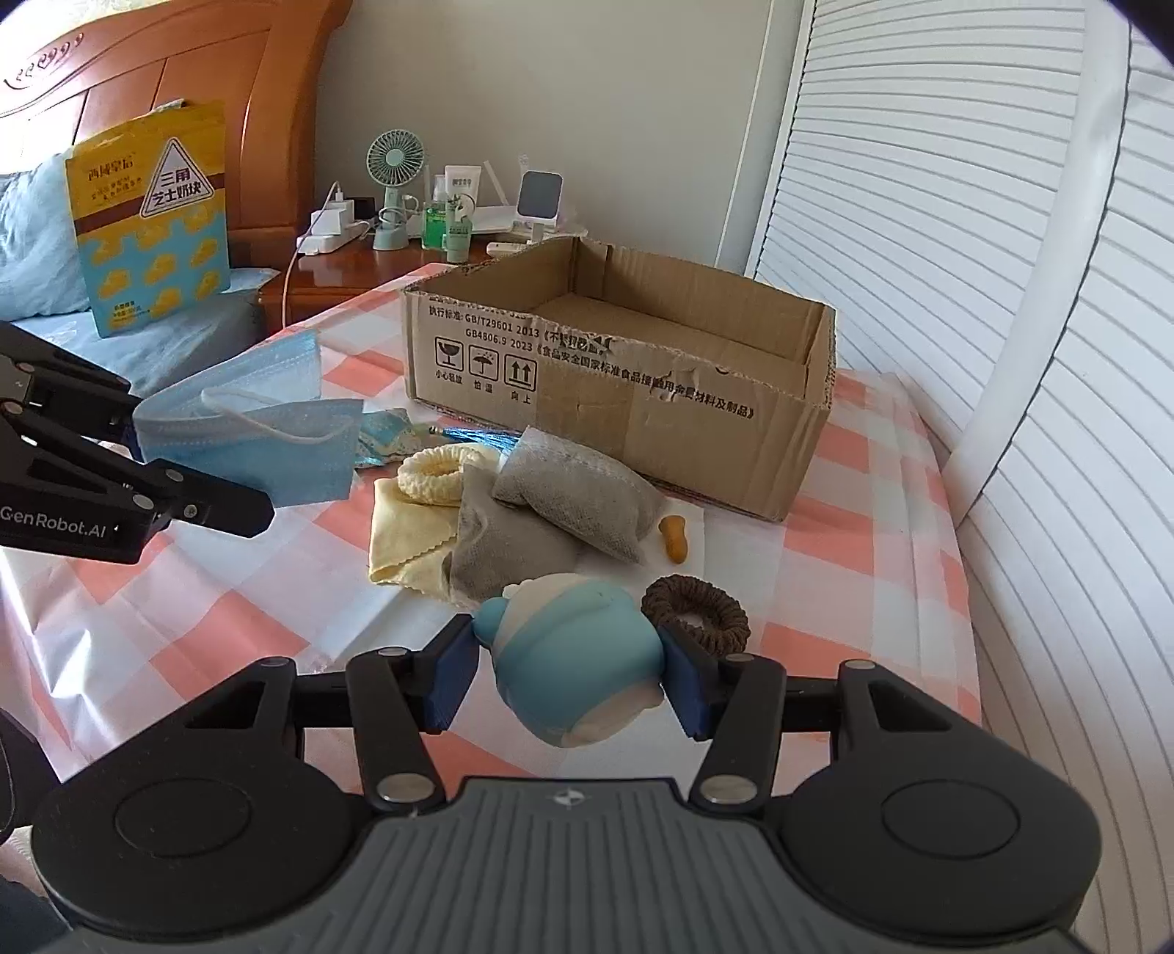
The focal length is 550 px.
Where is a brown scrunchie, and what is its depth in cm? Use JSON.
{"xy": [679, 594], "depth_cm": 22.8}
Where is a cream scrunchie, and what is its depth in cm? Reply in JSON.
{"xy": [430, 475], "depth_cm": 27.3}
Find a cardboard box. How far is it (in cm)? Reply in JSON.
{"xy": [698, 376], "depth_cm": 25.7}
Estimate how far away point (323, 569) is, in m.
0.234
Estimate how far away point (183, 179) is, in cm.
52.7
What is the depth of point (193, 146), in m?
0.505
